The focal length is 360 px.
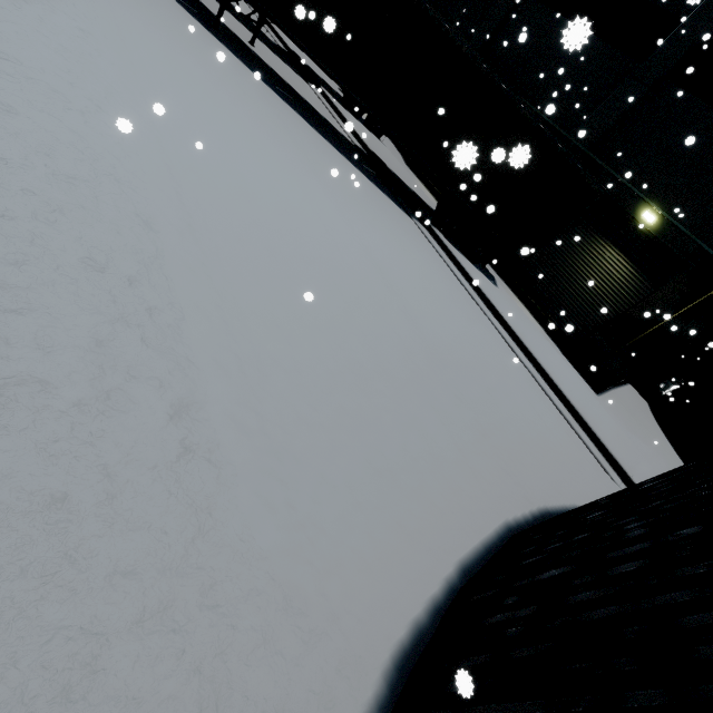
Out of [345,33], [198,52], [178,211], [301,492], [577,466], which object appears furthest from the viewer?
[345,33]

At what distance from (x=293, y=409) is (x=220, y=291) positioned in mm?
1535

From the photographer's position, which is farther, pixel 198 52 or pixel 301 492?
pixel 198 52

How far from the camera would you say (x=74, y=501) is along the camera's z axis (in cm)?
192

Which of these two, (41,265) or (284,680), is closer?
(284,680)

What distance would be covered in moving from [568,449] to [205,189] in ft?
27.0

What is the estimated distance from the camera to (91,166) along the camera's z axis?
12.1 feet

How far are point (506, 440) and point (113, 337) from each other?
563 cm

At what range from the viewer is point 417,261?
9195mm

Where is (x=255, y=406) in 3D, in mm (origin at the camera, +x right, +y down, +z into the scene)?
(-903, 444, 3193)

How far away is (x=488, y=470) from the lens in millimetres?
4988

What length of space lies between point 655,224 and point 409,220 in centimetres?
919

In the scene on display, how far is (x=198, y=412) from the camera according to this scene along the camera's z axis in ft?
9.12

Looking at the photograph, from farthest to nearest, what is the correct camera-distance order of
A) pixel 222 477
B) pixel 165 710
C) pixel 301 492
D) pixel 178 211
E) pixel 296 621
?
pixel 178 211
pixel 301 492
pixel 222 477
pixel 296 621
pixel 165 710

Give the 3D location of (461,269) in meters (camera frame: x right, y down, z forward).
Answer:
(3.24, -2.69, 10.97)

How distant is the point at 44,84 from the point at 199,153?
6.13 feet

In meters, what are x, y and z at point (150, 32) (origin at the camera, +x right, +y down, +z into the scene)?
(-4.31, -6.79, 7.48)

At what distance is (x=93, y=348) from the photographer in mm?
2506

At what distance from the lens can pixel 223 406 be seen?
9.84 ft

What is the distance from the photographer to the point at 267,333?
12.8ft

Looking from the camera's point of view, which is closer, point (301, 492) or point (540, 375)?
point (301, 492)

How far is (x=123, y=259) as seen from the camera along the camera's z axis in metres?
3.19

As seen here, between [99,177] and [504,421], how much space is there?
661 cm
